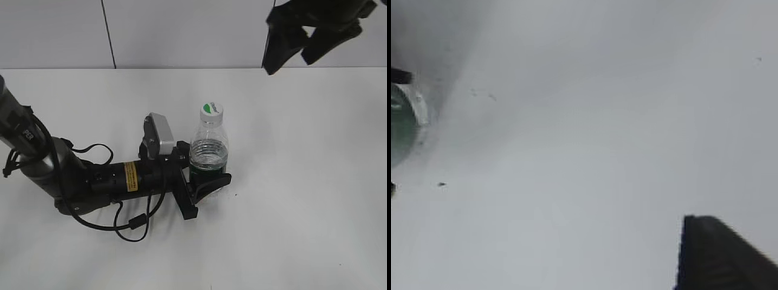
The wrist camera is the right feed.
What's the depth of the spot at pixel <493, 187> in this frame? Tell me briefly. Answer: The z-distance from the camera to the spot at pixel <493, 187> is 338 millimeters.
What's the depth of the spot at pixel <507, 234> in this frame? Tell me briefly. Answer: The z-distance from the camera to the spot at pixel <507, 234> is 341 millimeters.
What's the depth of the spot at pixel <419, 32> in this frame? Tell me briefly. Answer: The z-distance from the camera to the spot at pixel <419, 32> is 327 millimeters.
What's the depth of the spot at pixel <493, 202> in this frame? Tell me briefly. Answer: The z-distance from the camera to the spot at pixel <493, 202> is 339 millimeters.
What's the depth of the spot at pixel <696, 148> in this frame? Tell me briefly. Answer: The z-distance from the camera to the spot at pixel <696, 148> is 335 millimeters.
